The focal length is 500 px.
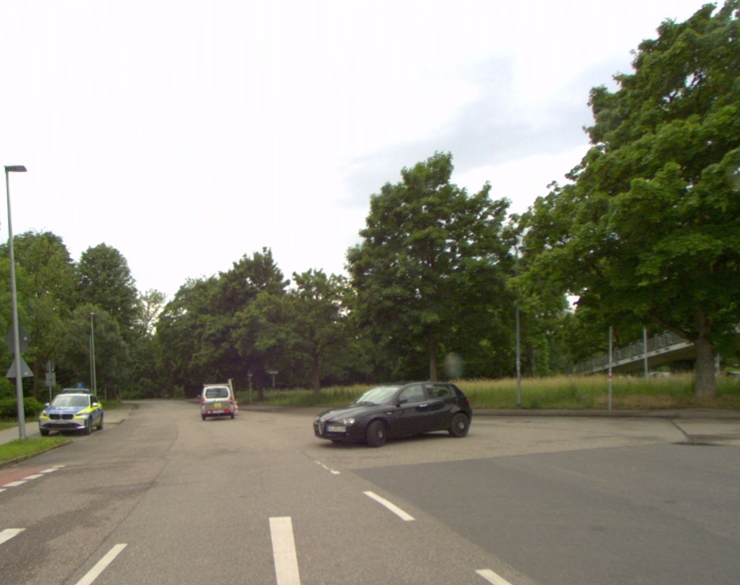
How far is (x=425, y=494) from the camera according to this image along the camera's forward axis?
698 centimetres

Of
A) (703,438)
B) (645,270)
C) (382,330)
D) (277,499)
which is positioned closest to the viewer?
(277,499)

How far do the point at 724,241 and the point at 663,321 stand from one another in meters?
5.26

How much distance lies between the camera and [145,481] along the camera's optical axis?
7906 mm

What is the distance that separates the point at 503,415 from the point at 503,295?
18.1 feet

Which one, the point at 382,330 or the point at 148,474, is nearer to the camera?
the point at 148,474

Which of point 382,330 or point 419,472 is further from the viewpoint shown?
point 382,330

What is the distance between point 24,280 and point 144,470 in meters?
38.8

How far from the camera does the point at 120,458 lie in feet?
35.9

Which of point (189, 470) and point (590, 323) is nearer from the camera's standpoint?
point (189, 470)

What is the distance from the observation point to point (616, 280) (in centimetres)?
2122

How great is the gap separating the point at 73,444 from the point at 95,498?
9537 mm

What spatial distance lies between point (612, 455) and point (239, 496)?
287 inches

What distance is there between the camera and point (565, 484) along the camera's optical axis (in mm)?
7531

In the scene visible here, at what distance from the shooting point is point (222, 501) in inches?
257

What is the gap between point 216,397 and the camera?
25959 mm

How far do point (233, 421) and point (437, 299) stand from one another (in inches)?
443

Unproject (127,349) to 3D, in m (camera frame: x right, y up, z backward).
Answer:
(-26.11, -5.60, -49.72)

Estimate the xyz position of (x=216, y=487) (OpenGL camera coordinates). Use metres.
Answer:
(-2.49, -3.11, -7.41)

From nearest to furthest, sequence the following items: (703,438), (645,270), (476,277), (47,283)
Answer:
(703,438) < (645,270) < (476,277) < (47,283)

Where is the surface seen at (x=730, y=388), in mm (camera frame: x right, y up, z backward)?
(15130, -4483, -25139)

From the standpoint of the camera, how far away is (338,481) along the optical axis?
26.0 feet

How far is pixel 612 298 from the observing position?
2124 cm
